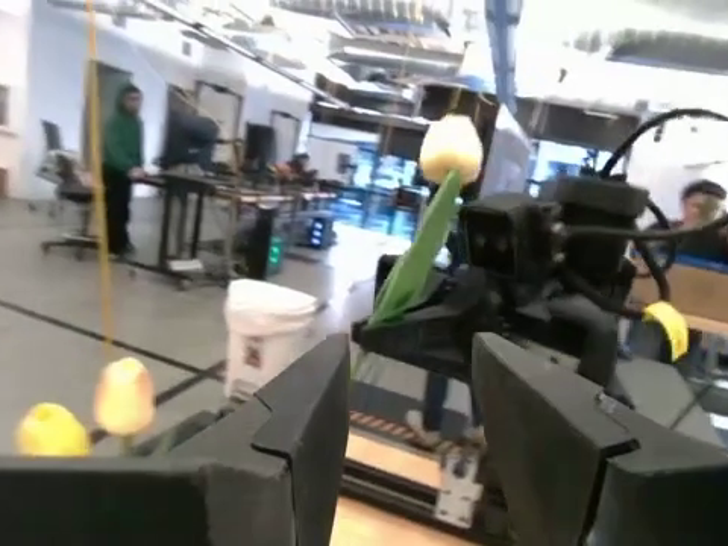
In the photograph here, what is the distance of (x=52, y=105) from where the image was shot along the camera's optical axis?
19.283ft

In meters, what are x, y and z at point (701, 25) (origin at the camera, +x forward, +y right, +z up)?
(3.851, 2.668, 1.961)

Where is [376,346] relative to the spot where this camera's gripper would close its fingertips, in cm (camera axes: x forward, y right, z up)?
(16.3, -0.4, -2.0)

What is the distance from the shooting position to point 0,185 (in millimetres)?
5876

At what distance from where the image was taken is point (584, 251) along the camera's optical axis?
33.1 cm

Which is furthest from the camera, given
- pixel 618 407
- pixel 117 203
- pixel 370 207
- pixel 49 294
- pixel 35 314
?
pixel 370 207

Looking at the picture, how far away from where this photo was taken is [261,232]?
4001mm

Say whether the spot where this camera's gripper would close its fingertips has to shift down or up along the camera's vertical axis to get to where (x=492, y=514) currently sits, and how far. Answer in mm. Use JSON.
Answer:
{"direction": "down", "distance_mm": 332}

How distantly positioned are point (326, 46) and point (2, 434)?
16.133 ft

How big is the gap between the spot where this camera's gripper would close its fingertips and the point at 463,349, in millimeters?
189

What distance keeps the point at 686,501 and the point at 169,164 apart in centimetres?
518.2

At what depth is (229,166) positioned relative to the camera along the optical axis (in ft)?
17.279

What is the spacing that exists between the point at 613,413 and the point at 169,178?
512.7 cm

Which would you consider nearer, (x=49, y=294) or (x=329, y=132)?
(x=49, y=294)

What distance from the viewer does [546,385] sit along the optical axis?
0.077 m

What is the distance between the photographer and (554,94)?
5.021m

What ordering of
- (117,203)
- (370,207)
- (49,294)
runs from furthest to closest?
(370,207)
(117,203)
(49,294)

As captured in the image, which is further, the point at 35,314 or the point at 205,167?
the point at 205,167

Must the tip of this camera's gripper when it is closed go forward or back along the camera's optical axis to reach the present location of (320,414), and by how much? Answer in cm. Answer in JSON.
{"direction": "back", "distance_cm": 3.8}

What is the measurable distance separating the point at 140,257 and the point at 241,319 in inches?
117.16

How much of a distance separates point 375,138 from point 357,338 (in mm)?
5486

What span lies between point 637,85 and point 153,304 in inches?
192.44

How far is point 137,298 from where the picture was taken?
4.217m

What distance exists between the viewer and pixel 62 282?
4.172 m

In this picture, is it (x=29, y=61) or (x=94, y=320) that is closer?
(x=94, y=320)

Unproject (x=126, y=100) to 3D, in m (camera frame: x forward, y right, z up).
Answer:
(4.508, -2.177, 1.579)

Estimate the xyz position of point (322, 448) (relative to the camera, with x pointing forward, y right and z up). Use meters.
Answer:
(0.073, -0.006, -0.026)
